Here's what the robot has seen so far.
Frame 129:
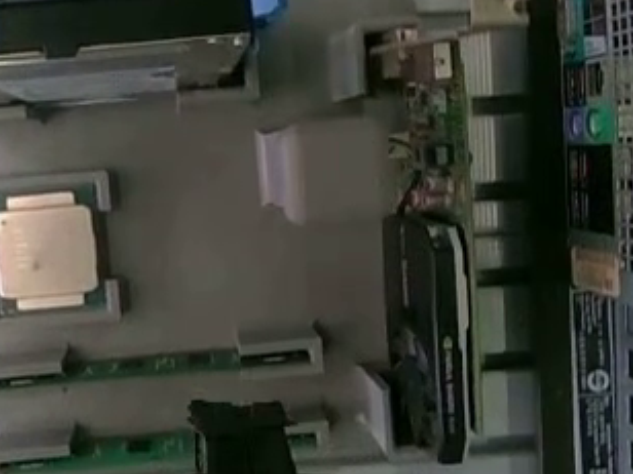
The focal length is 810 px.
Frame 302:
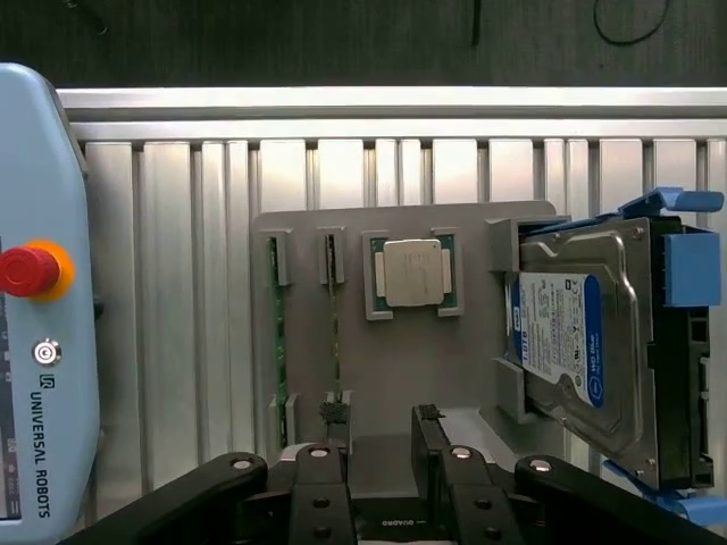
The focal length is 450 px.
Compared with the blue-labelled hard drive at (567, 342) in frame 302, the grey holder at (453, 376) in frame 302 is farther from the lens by 9 cm.
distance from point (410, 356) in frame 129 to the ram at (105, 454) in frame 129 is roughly 14 cm
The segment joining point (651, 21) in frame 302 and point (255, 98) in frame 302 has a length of 137 cm.
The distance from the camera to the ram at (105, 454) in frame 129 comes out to 35 cm.
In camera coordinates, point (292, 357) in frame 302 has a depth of 30 cm.
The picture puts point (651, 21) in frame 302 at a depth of 120 cm.
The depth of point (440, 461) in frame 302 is 11 cm.
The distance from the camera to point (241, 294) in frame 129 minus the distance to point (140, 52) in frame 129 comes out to 15 cm.
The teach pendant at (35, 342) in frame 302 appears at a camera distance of 27 cm.
